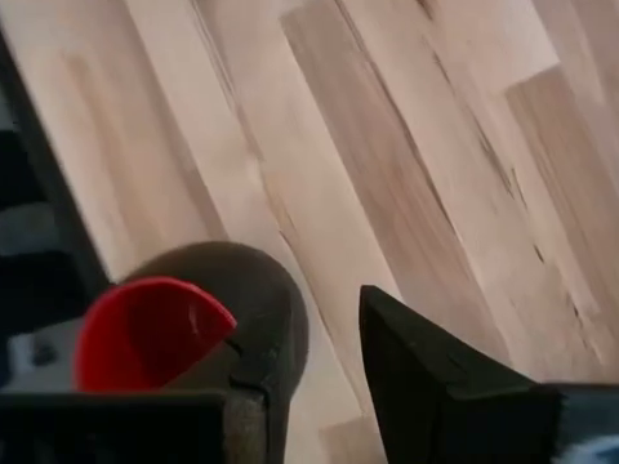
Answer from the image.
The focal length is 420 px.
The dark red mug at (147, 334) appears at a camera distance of 233 mm.
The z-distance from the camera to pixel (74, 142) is 290 mm.
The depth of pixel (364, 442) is 274 mm.
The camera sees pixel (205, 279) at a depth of 182 mm.
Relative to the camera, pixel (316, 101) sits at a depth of 263 mm.
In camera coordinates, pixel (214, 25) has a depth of 269 mm.
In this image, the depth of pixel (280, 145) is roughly 268 mm.
